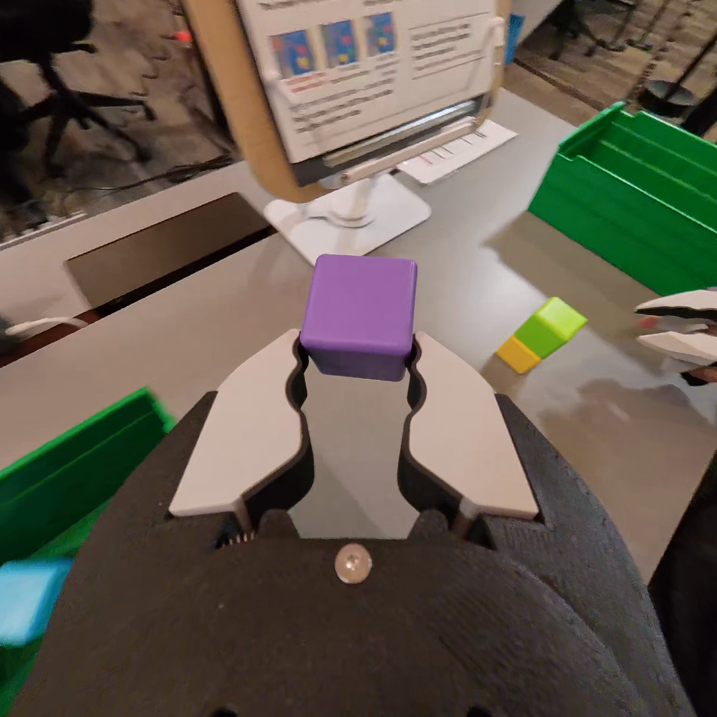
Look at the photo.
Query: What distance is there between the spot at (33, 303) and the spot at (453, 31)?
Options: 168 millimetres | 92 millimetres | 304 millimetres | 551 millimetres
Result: 551 millimetres
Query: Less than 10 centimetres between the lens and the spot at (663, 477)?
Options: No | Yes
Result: No
